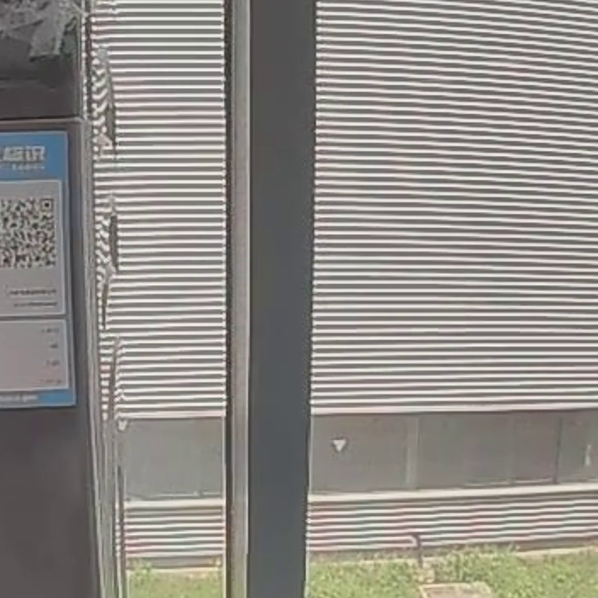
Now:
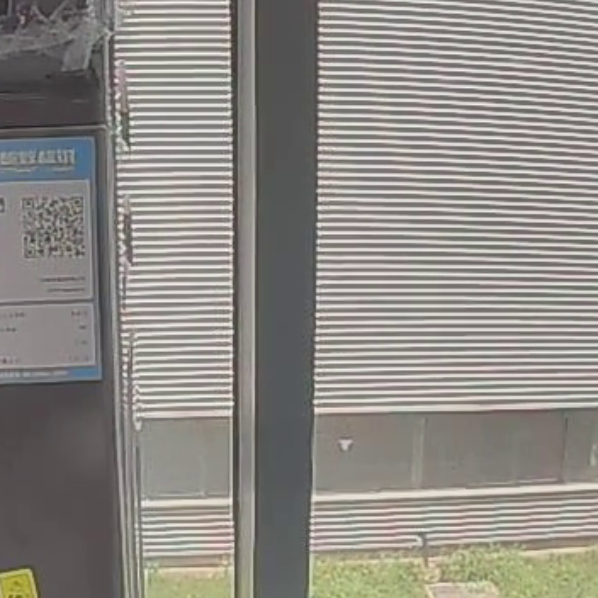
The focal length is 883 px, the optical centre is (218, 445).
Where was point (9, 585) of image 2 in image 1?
out of view
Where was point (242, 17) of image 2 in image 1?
[237, 12]
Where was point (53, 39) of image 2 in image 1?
[19, 20]
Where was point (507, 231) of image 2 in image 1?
[511, 234]
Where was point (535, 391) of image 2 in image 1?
[540, 400]
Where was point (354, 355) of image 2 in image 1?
[349, 356]
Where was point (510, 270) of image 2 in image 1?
[514, 275]
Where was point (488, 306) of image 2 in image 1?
[491, 312]
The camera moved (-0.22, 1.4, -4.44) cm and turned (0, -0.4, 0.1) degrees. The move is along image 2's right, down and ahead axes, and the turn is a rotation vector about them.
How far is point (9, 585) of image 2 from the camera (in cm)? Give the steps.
Same point in image 1: out of view, so can't triangulate
Depth: about 42.9 cm
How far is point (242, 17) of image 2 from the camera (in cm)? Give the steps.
Same point in image 1: (237, 12)
Lens distortion: too large to triangulate
Depth: about 88.1 cm
